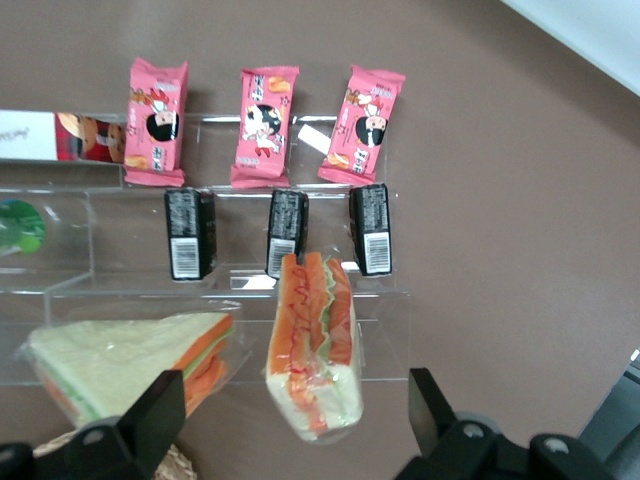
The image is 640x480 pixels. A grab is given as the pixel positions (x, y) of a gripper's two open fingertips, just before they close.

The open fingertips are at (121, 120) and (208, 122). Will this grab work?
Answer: Yes

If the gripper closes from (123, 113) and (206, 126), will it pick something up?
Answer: Yes

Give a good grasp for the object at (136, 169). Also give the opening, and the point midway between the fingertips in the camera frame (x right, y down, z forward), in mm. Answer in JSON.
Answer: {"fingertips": [[123, 113], [205, 140]], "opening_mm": 87, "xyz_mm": [-166, -118, 398]}

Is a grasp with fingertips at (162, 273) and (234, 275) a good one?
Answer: Yes

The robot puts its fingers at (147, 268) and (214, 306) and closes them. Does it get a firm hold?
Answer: No

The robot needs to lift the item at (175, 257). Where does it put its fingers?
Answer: [[160, 252], [235, 250]]

